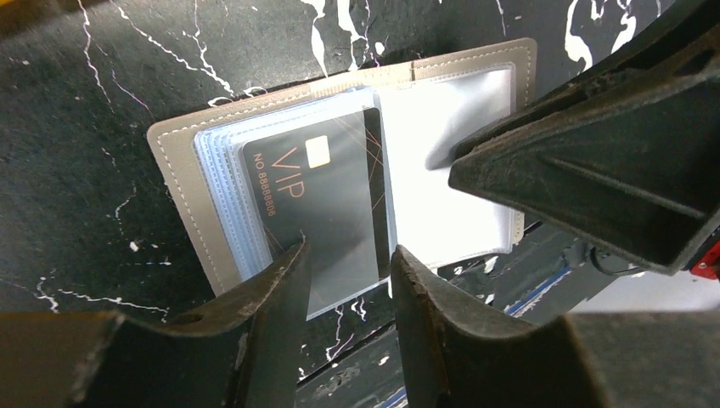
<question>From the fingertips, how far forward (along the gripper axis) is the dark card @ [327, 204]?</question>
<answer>1.3 centimetres</answer>
